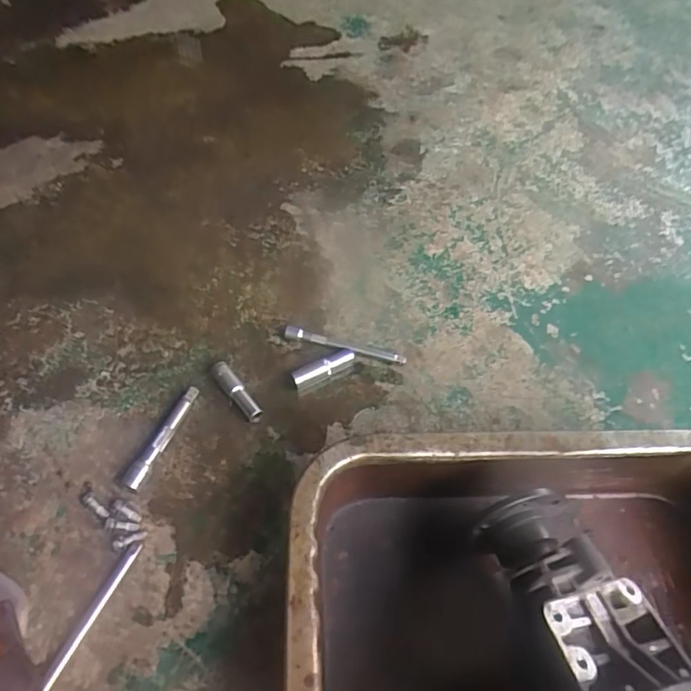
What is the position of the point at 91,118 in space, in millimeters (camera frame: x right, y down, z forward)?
(-433, -387, 880)

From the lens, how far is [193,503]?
0.519m

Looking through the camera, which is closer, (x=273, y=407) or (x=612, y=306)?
(x=273, y=407)

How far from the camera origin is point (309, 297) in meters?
0.686

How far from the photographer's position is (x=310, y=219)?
0.770 meters

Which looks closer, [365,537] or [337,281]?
[365,537]

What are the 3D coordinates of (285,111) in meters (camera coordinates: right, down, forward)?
(-0.107, -0.416, 0.918)

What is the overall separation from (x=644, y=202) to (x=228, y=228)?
0.660 meters

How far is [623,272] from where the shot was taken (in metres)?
0.737

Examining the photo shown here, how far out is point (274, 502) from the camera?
52.4 centimetres

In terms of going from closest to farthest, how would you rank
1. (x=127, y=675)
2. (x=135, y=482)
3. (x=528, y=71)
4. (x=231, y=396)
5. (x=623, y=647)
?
(x=623, y=647) < (x=127, y=675) < (x=135, y=482) < (x=231, y=396) < (x=528, y=71)

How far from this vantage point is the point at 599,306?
0.706 m

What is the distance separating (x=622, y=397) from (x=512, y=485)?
0.692 feet

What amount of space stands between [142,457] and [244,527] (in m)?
0.125

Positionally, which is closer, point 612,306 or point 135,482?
point 135,482

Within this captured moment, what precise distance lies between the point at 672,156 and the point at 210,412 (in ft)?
2.941

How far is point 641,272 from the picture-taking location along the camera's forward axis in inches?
29.16

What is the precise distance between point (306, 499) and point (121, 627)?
206 mm

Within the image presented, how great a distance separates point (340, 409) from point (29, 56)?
2.971 feet

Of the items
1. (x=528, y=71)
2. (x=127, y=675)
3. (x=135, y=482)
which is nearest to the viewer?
(x=127, y=675)

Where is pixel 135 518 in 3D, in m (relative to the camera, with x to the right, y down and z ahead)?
(-0.204, 0.168, 0.502)

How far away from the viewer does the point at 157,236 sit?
0.746m

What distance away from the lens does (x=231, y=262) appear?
709 millimetres
